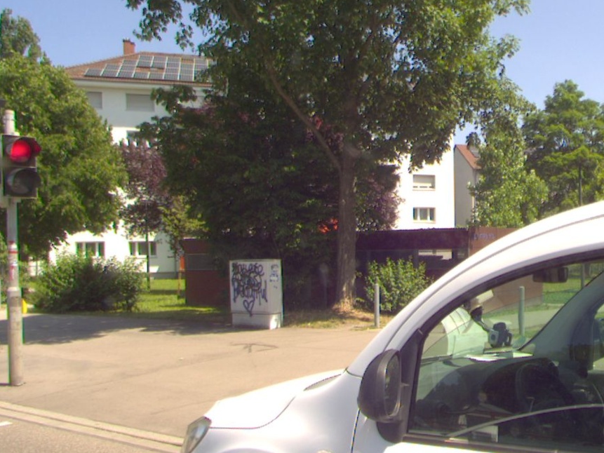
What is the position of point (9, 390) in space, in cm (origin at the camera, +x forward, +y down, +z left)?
(901, 193, 345)

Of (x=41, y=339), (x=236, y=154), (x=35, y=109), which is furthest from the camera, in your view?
(x=35, y=109)

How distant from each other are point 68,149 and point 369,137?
20.4m

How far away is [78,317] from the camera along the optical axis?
731 inches

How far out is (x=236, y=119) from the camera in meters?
17.6

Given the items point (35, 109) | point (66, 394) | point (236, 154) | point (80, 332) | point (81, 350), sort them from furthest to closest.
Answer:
point (35, 109)
point (236, 154)
point (80, 332)
point (81, 350)
point (66, 394)

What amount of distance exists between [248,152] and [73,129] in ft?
58.4

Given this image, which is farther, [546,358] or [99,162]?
[99,162]

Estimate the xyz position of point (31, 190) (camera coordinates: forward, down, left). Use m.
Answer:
(9.35, -0.42, 3.28)

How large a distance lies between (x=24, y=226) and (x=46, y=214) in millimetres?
2493

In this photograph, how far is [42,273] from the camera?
21492mm

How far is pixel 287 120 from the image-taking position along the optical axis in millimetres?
15942

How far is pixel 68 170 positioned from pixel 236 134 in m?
16.5

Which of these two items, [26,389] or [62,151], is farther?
[62,151]

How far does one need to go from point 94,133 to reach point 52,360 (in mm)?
22847

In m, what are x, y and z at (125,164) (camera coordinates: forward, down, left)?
(33.26, -2.65, 7.72)

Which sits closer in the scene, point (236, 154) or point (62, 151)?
point (236, 154)

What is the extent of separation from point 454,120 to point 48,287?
40.9 ft

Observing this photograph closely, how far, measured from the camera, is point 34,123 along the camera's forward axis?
30.8m

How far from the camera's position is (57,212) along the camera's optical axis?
31.0 meters

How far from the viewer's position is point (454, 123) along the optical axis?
52.5 ft

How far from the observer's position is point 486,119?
18192 millimetres

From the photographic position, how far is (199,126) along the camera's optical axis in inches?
679
